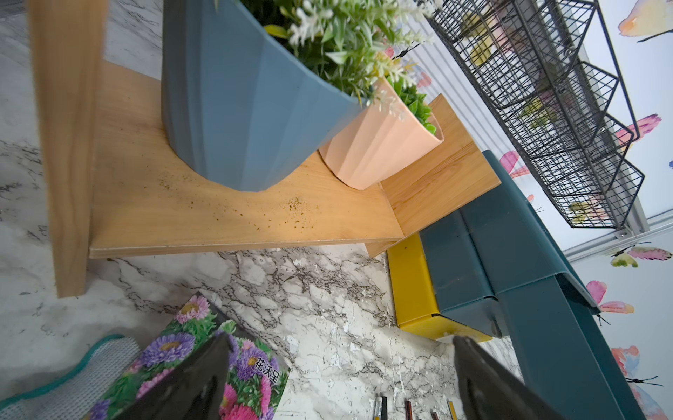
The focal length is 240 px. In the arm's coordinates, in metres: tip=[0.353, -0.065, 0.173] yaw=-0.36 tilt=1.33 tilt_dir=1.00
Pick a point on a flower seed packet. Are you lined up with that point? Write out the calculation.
Flower seed packet: at (258, 372)
Going straight down, the gripper lands at: (204, 403)
Error right in the picture ~ 0.031 m
Error up in the picture ~ 0.021 m
Picture right, in the arm's axes = (cos(yaw), sin(yaw)) = (cos(-0.36), sin(-0.36)) = (0.936, -0.352)
Picture up, in the arm's axes = (-sin(yaw), cos(yaw)) = (0.352, 0.936)
Move = error right * picture right + error up * picture up = 0.031 * (0.936, -0.352) + 0.021 * (0.352, 0.936) = (0.036, 0.009) m
Target = tip + move = (0.353, -0.065) + (0.036, 0.009) = (0.389, -0.056) m
Distance to move = sqrt(0.036**2 + 0.009**2) = 0.037 m
Lined up (within 0.02 m)? 0.037 >= 0.02, so no
